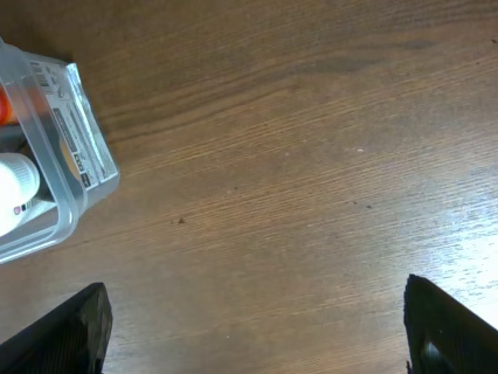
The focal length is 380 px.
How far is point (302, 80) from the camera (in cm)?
28.7
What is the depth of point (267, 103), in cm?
29.4
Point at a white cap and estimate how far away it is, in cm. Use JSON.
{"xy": [5, 177], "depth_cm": 20.3}
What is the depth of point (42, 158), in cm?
21.6
